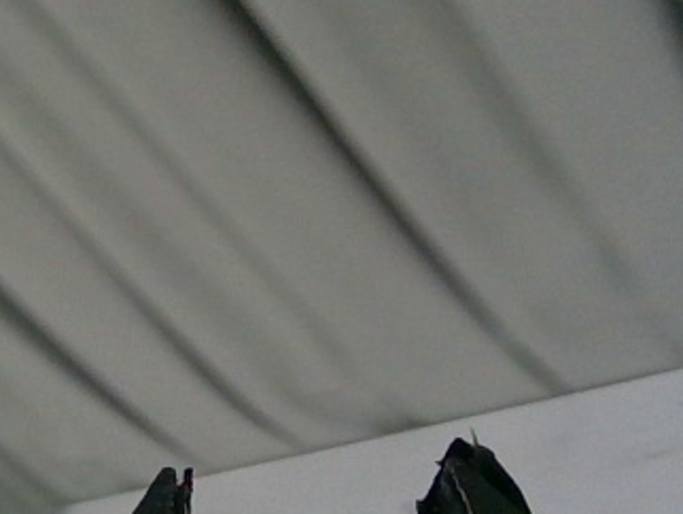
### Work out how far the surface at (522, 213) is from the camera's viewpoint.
46.7 cm.

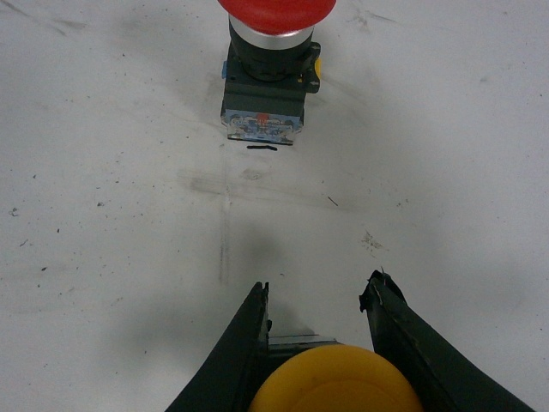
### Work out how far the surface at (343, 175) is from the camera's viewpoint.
16.4 cm.

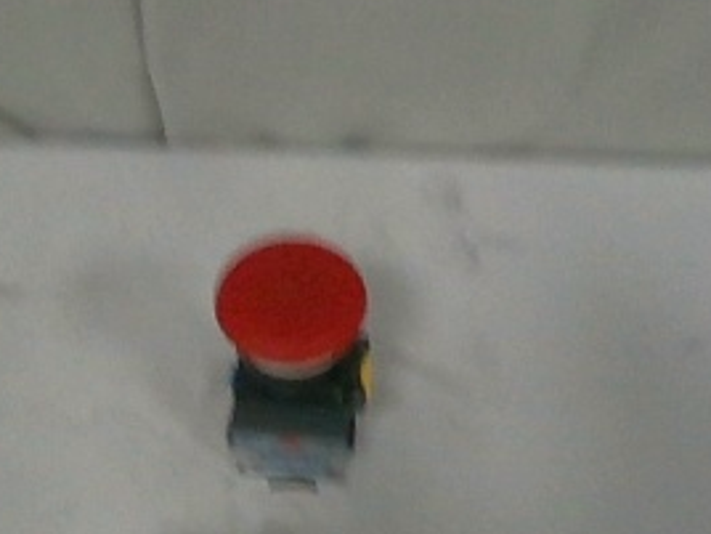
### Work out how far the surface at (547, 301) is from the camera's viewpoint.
35.8 cm.

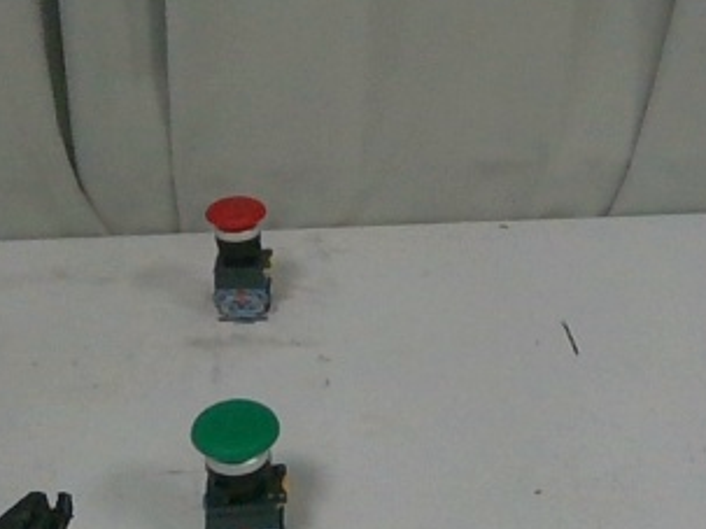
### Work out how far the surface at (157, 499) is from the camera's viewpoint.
46.5 cm.

